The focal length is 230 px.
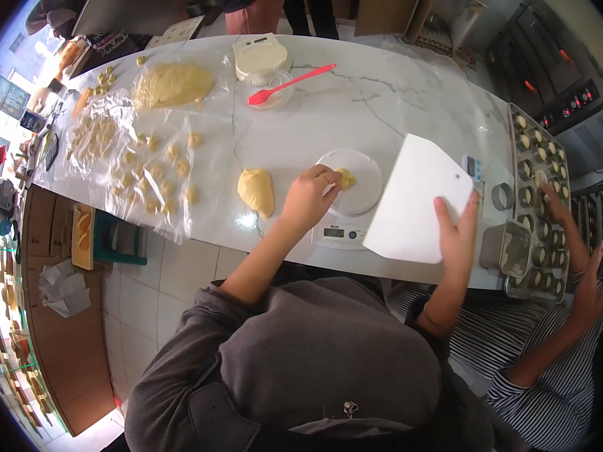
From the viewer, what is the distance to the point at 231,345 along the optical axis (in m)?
0.185

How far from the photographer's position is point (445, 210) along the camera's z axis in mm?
270

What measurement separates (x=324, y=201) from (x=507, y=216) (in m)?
0.507

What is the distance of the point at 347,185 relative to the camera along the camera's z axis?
0.402 m

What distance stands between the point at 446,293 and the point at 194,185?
0.495m

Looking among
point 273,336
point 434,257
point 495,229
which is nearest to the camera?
point 273,336

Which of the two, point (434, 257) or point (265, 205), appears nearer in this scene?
point (434, 257)

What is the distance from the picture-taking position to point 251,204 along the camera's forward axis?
43.3 centimetres

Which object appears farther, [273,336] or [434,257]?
[434,257]

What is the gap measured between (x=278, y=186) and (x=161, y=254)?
1.162 metres

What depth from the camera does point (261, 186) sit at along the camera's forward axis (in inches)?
16.67

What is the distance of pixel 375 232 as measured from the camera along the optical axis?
34.0 cm

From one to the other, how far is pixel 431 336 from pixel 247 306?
10.62 inches

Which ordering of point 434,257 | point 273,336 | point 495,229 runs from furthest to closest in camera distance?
point 495,229 → point 434,257 → point 273,336

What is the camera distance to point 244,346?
179 millimetres

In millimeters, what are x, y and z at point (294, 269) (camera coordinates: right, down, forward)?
(-14, 84, 443)

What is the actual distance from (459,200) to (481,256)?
0.273 metres

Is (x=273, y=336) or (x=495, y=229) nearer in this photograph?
(x=273, y=336)

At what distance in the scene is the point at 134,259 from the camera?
1.171 meters

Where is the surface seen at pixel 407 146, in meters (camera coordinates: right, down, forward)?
(0.157, -0.118, 0.305)

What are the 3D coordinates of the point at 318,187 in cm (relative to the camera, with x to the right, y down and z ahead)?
(2.5, -5.6, 33.4)

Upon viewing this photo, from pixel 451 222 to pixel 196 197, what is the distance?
18.02 inches

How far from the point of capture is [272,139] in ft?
1.514
